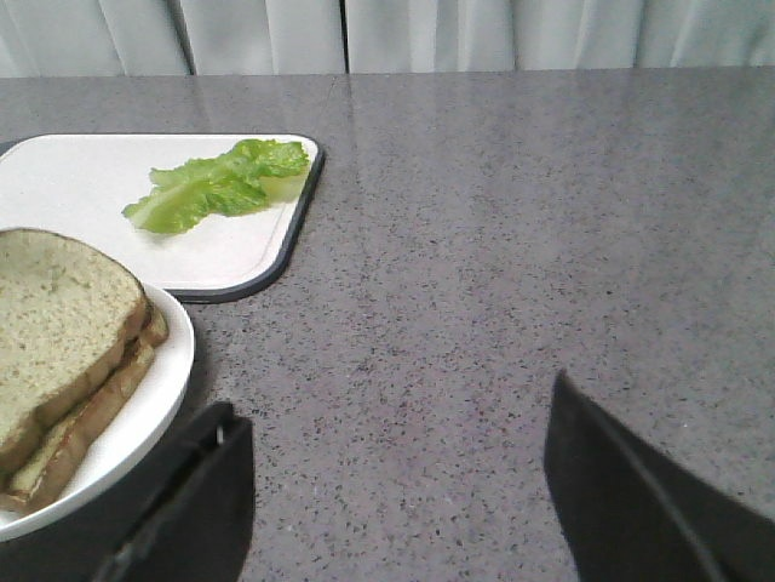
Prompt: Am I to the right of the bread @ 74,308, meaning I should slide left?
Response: Yes

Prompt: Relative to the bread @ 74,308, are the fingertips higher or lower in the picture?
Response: Lower

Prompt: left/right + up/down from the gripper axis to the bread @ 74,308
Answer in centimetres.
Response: Left 17 centimetres, then down 6 centimetres

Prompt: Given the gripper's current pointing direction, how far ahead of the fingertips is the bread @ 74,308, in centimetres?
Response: Roughly 20 centimetres

